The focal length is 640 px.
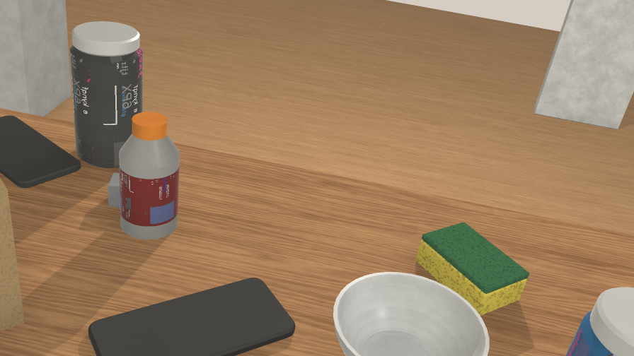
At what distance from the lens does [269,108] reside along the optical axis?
2790mm

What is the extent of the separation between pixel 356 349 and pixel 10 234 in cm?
26.6

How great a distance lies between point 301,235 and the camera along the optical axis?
63.0cm

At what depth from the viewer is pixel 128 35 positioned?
637 millimetres

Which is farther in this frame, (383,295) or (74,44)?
(74,44)

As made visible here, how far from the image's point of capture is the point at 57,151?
0.686 m

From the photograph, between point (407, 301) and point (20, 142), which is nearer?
point (407, 301)

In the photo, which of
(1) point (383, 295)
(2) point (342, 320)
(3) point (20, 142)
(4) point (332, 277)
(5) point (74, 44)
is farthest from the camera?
(3) point (20, 142)

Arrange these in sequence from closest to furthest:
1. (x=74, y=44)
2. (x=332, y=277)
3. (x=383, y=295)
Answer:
(x=383, y=295) < (x=332, y=277) < (x=74, y=44)

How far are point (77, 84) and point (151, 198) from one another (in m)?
0.161

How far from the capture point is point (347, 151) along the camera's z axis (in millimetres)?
2543

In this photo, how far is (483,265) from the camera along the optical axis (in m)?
0.572

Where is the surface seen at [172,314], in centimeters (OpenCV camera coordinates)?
(-11.4, 10.7, 50.2)

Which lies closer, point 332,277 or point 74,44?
point 332,277

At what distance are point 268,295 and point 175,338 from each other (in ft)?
0.292

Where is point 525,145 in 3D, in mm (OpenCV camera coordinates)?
(921, -142, 2822)

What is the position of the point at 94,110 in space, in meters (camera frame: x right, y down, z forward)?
(-0.225, -0.068, 0.646)

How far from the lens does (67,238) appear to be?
57.7cm

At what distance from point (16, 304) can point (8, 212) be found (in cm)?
8.2

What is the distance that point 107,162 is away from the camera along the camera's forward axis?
677 millimetres

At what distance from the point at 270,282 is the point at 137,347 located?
135mm

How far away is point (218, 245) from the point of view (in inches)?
23.56

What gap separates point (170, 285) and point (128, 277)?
0.037m
